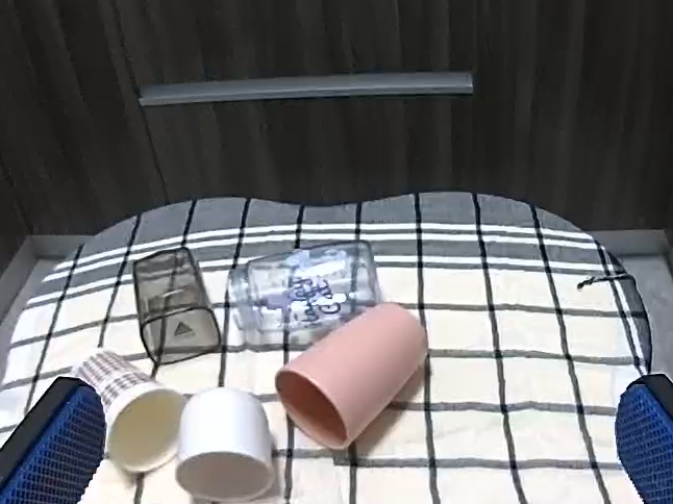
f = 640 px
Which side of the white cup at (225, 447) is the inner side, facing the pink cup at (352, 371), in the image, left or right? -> right
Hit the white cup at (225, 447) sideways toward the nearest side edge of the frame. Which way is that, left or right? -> left
